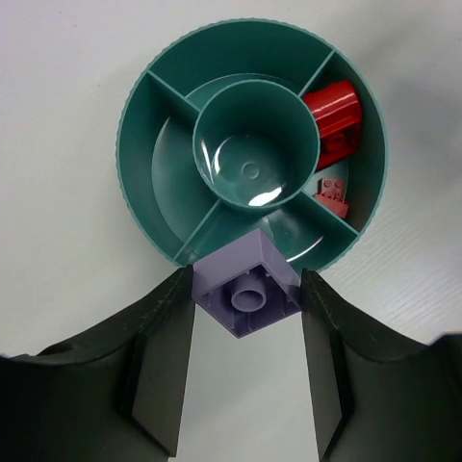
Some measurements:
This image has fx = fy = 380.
A list sorted from nearest to farthest from the camera puts the central cup before the small purple plastic brick @ x=245, y=284. Is that order correct or wrong?
=> wrong
Starting at the camera, which would the arm touch after the shorter straight move, the small purple plastic brick @ x=245, y=284 or the central cup?
=> the small purple plastic brick
